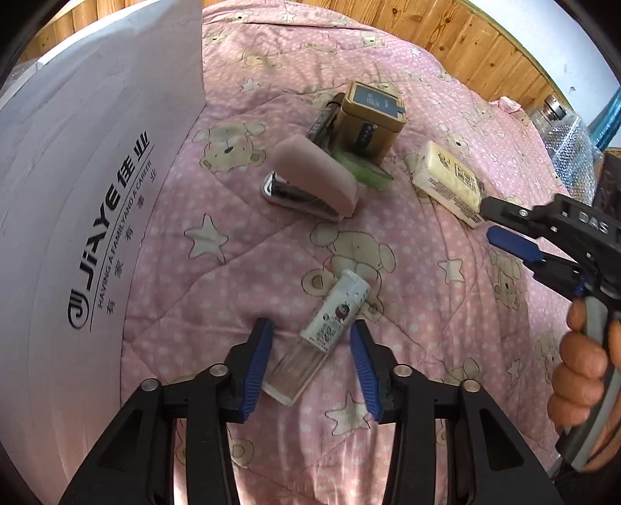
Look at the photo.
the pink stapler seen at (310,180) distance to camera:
5 in
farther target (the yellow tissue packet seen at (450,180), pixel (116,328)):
The yellow tissue packet seen at (450,180)
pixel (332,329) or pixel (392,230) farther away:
Pixel (392,230)
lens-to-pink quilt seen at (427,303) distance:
6 in
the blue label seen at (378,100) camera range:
6 in
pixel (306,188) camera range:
5 in
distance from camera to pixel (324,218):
6 in
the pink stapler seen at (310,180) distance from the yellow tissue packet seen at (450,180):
5 in
